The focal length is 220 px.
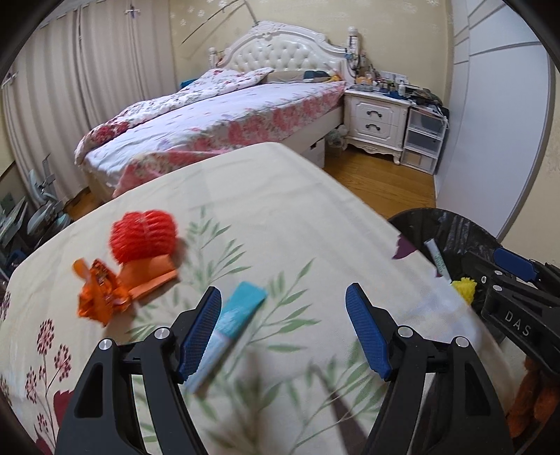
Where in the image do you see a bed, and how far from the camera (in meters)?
(217, 122), 0.640 meters

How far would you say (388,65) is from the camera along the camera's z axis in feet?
4.340

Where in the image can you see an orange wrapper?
(101,298)

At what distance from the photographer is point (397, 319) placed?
0.443ft

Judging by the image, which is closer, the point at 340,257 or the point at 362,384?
the point at 362,384

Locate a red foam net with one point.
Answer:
(141, 236)

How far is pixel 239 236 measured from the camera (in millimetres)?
209

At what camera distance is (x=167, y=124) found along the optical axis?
69.6 centimetres

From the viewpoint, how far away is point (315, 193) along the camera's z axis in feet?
0.814

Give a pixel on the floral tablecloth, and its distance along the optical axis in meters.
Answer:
[280,217], 0.224 meters

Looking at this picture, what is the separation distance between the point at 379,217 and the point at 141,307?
0.253 metres

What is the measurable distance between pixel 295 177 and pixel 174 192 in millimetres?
177

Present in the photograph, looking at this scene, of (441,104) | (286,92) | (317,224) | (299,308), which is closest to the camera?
(299,308)

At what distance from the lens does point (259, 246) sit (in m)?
0.198

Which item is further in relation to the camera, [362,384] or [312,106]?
[312,106]

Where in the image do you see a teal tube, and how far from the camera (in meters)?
[227,325], 0.137 meters

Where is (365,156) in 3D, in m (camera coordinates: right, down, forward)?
(0.708, -0.677, 1.674)

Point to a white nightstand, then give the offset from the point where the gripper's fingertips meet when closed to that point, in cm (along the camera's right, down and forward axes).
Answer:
[376, 118], offset (74.1, -96.6, 128.7)

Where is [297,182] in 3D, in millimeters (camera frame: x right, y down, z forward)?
(18, -67, 268)

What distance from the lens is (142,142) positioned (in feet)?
1.848

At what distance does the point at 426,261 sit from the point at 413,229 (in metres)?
0.189

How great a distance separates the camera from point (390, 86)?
4.436 feet

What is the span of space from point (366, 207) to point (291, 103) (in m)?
0.940
